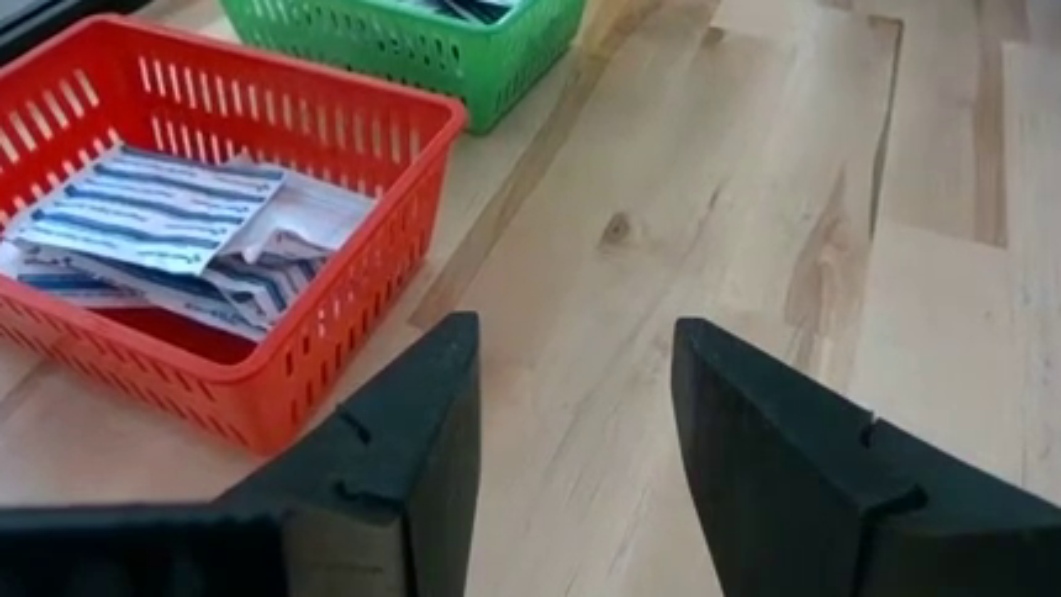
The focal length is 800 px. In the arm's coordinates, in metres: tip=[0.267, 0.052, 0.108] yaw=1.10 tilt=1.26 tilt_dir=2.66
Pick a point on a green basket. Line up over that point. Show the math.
Green basket: at (341, 28)
Going straight down, the gripper lands: below the picture
Error right in the picture ~ -0.077 m
Error up in the picture ~ 0.227 m
Picture right, in the arm's axes = (cos(yaw), sin(yaw)) = (cos(1.10), sin(1.10)) = (0.454, 0.891)
Picture up, in the arm's axes = (-sin(yaw), cos(yaw)) = (-0.891, 0.454)
Move = error right * picture right + error up * picture up = -0.077 * (0.454, 0.891) + 0.227 * (-0.891, 0.454) = (-0.237, 0.034) m
Target = tip + move = (0.267, 0.052) + (-0.237, 0.034) = (0.030, 0.086) m
Distance to move = sqrt((-0.237)**2 + 0.034**2) = 0.239 m
Lined up already (within 0.02 m)? 0.239 >= 0.02, so no
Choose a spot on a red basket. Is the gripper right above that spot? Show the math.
Red basket: at (134, 82)
Going straight down, the gripper lands: below the picture
Error right in the picture ~ -0.148 m
Error up in the picture ~ 0.184 m
Picture right, in the arm's axes = (cos(yaw), sin(yaw)) = (cos(1.10), sin(1.10)) = (0.454, 0.891)
Picture up, in the arm's axes = (-sin(yaw), cos(yaw)) = (-0.891, 0.454)
Move = error right * picture right + error up * picture up = -0.148 * (0.454, 0.891) + 0.184 * (-0.891, 0.454) = (-0.231, -0.048) m
Target = tip + move = (0.267, 0.052) + (-0.231, -0.048) = (0.036, 0.004) m
Distance to move = sqrt((-0.231)**2 + (-0.048)**2) = 0.236 m
Lined up (within 0.02 m)? 0.236 >= 0.02, so no
